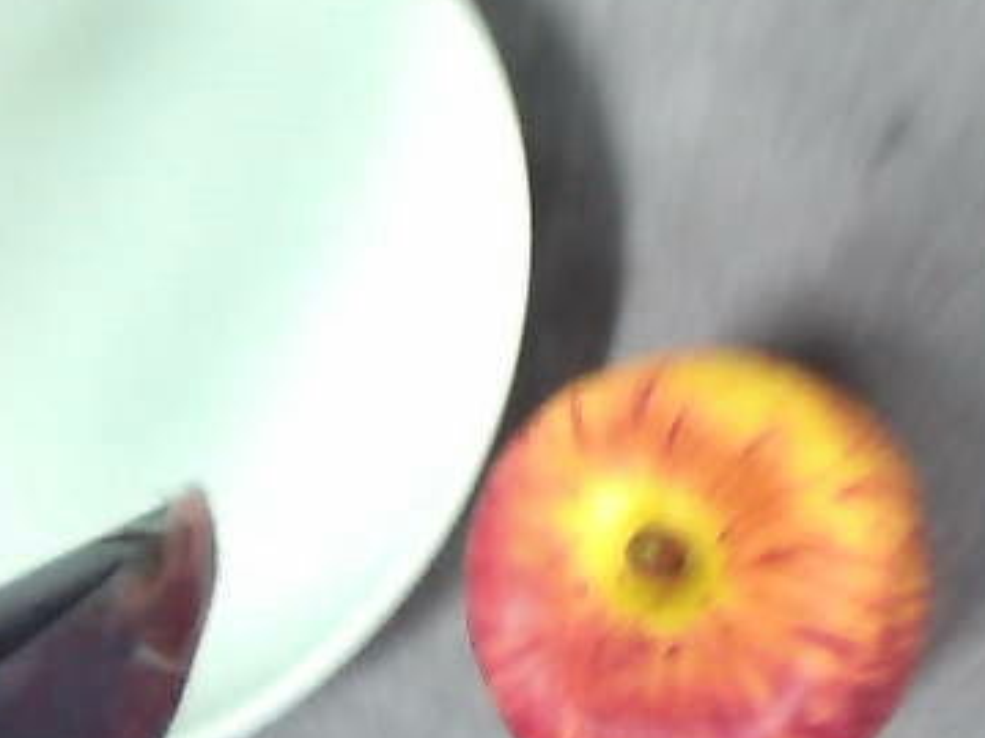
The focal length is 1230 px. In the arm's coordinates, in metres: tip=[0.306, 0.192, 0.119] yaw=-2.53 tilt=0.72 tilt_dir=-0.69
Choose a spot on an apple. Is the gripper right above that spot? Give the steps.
Apple: at (698, 566)
Going straight down, the gripper lands at: (714, 564)
Error right in the picture ≈ -0.002 m
Error up in the picture ≈ 0.000 m
Picture right, in the arm's axes = (cos(yaw), sin(yaw)) = (cos(-2.53), sin(-2.53)) = (-0.819, -0.574)
Picture up, in the arm's axes = (-sin(yaw), cos(yaw)) = (0.574, -0.819)
Move = error right · picture right + error up · picture up = -0.002 · (-0.819, -0.574) + 0.000 · (0.574, -0.819) = (0.002, 0.001) m
Goal = tip + move = (0.306, 0.192) + (0.002, 0.001) = (0.308, 0.193) m
Distance to move = √(0.002² + 0.001²) = 0.002 m
Lined up (within 0.02 m)? 0.002 < 0.02, so yes
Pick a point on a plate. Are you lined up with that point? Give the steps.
Plate: at (144, 201)
Going straight down, the gripper lands at: (714, 564)
Error right in the picture ≈ -0.140 m
Error up in the picture ≈ 0.087 m
Picture right, in the arm's axes = (cos(yaw), sin(yaw)) = (cos(-2.53), sin(-2.53)) = (-0.819, -0.574)
Picture up, in the arm's axes = (-sin(yaw), cos(yaw)) = (0.574, -0.819)
Move = error right · picture right + error up · picture up = -0.140 · (-0.819, -0.574) + 0.087 · (0.574, -0.819) = (0.165, 0.009) m
Goal = tip + move = (0.306, 0.192) + (0.165, 0.009) = (0.471, 0.201) m
Distance to move = √(0.165² + 0.009²) = 0.165 m
Lined up (within 0.02 m)? 0.165 ≥ 0.02, so no
